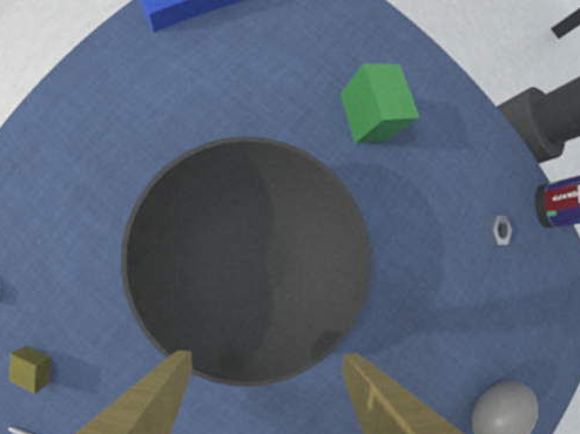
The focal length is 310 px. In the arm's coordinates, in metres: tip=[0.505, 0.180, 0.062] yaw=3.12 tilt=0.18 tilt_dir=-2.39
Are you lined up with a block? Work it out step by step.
Block: at (29, 368)
Where the gripper would land: (252, 330)
Offset right in the picture ≈ -0.152 m
Offset up in the picture ≈ -0.038 m
Picture right, in the arm's axes = (cos(yaw), sin(yaw)) = (cos(3.12), sin(3.12)) = (-1.000, 0.022)
Picture up, in the arm's axes = (-sin(yaw), cos(yaw)) = (-0.022, -1.000)
Move = offset right * picture right + offset up * picture up = -0.152 * (-1.000, 0.022) + (-0.038) * (-0.022, -1.000) = (0.153, 0.035) m
New position = tip + move = (0.505, 0.180) + (0.153, 0.035) = (0.658, 0.215) m
Distance to move = sqrt(0.153^2 + 0.035^2) = 0.157 m
Lined up (within 0.02 m)? 0.157 >= 0.02, so no
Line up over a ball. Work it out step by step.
Ball: at (505, 415)
Where the gripper would land: (252, 330)
Offset right in the picture ≈ 0.206 m
Offset up in the picture ≈ -0.090 m
Picture right, in the arm's axes = (cos(yaw), sin(yaw)) = (cos(3.12), sin(3.12)) = (-1.000, 0.022)
Picture up, in the arm's axes = (-sin(yaw), cos(yaw)) = (-0.022, -1.000)
Move = offset right * picture right + offset up * picture up = 0.206 * (-1.000, 0.022) + (-0.090) * (-0.022, -1.000) = (-0.204, 0.095) m
New position = tip + move = (0.505, 0.180) + (-0.204, 0.095) = (0.301, 0.275) m
Distance to move = sqrt((-0.204)^2 + 0.095^2) = 0.225 m
Lined up before moving (within 0.02 m)? 0.225 >= 0.02, so no
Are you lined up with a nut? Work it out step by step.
Nut: at (492, 230)
Where the gripper would land: (252, 330)
Offset right in the picture ≈ 0.208 m
Offset up in the picture ≈ 0.068 m
Picture right, in the arm's axes = (cos(yaw), sin(yaw)) = (cos(3.12), sin(3.12)) = (-1.000, 0.022)
Picture up, in the arm's axes = (-sin(yaw), cos(yaw)) = (-0.022, -1.000)
Move = offset right * picture right + offset up * picture up = 0.208 * (-1.000, 0.022) + 0.068 * (-0.022, -1.000) = (-0.209, -0.063) m
New position = tip + move = (0.505, 0.180) + (-0.209, -0.063) = (0.296, 0.117) m
Distance to move = sqrt((-0.209)^2 + (-0.063)^2) = 0.218 m
Lined up (within 0.02 m)? 0.218 >= 0.02, so no
